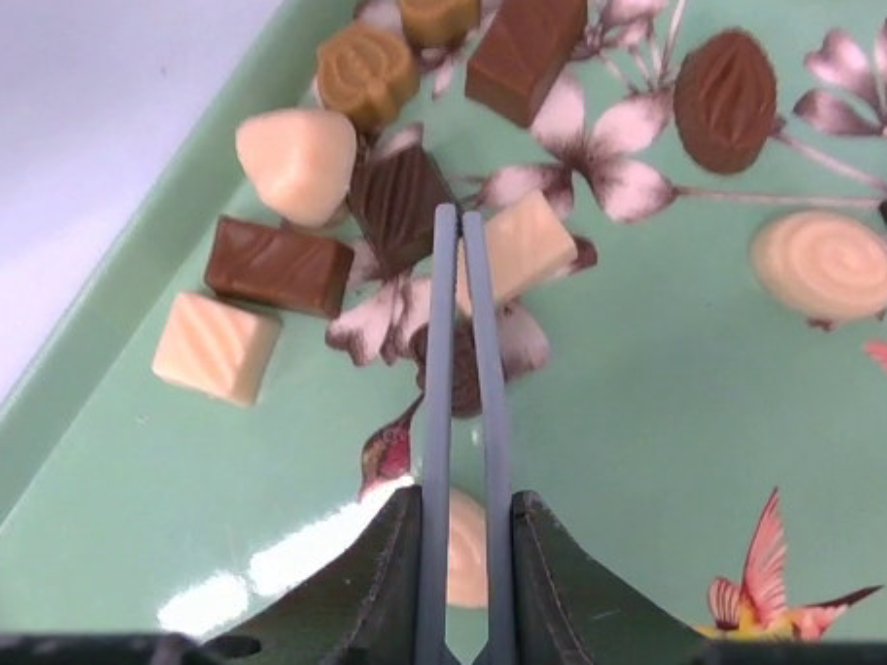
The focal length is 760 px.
Q1. Turning the picture 90 degrees anticlockwise into portrait, which half would hold the cream bar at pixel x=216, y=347, the bottom or top?
A1. bottom

Q2. To approach the cream bar, should a gripper at the image's centre head left or right in the picture?
A2. left

